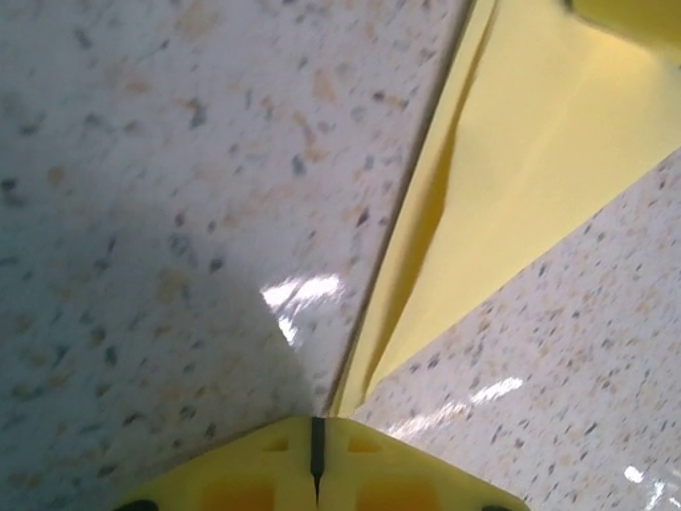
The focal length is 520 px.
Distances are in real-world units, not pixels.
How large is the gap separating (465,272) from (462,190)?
17 millimetres

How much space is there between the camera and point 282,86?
72 mm

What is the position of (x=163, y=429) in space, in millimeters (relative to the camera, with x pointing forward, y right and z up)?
(78, -27, -27)

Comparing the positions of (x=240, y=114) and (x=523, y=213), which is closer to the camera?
(x=240, y=114)

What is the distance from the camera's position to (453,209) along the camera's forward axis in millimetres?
97

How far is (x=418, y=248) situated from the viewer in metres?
0.10

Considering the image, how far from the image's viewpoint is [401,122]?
86 millimetres

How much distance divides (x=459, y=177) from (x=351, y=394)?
0.147ft

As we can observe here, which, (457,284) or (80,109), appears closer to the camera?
(80,109)

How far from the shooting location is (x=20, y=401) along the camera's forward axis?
65mm

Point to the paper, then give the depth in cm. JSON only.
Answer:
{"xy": [538, 137], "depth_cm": 10.4}

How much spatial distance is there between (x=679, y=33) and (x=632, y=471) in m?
0.15

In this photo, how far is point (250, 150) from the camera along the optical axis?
0.07m

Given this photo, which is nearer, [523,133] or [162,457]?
[162,457]

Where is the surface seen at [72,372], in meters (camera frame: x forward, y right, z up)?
(0.067, -0.036, -0.016)

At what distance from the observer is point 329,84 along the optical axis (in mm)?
76

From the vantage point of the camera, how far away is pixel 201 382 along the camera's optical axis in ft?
0.26

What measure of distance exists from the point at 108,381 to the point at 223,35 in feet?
0.16
